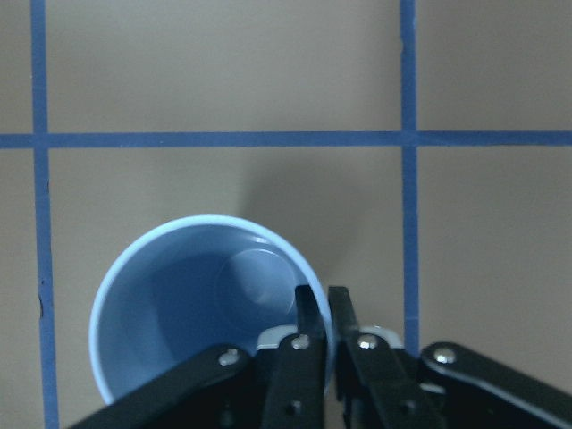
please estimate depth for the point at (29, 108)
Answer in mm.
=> 268 mm
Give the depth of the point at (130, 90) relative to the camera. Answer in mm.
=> 267 mm
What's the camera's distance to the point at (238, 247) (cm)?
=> 22.8 cm
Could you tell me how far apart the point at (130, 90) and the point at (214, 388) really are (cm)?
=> 22.1 cm
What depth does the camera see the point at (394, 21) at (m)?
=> 0.264 m
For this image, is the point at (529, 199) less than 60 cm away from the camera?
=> yes
